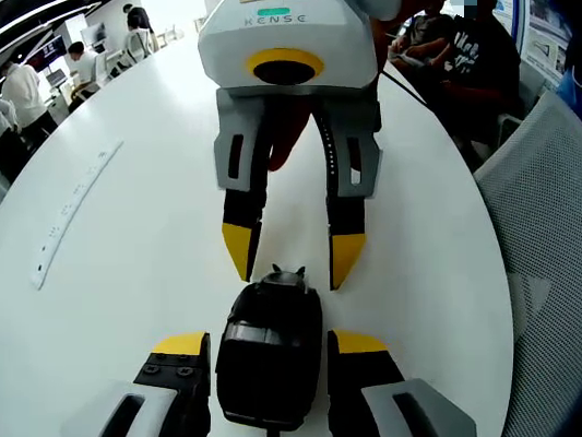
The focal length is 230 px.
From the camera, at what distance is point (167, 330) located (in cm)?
15.5

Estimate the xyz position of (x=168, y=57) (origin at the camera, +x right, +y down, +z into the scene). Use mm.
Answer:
(-515, -702, 724)

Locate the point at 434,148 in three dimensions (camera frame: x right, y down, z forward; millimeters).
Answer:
(205, -100, 276)

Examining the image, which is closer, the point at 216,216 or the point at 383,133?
the point at 216,216

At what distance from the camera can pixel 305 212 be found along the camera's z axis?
218mm

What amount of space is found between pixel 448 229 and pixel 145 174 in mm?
368

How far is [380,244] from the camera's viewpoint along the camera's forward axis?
0.20 meters

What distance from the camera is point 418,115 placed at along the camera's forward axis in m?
0.33

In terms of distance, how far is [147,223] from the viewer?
0.712 ft

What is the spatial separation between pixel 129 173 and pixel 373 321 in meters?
0.35

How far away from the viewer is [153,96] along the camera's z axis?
0.44m

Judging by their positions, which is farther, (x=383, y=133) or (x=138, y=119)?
(x=138, y=119)

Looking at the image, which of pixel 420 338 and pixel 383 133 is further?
pixel 383 133

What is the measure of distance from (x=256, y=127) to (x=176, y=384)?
0.14m

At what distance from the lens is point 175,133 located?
0.32 meters

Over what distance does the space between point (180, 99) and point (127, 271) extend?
0.37m

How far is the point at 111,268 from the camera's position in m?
0.19

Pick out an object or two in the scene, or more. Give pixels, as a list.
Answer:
- small metal end hook (286, 274)
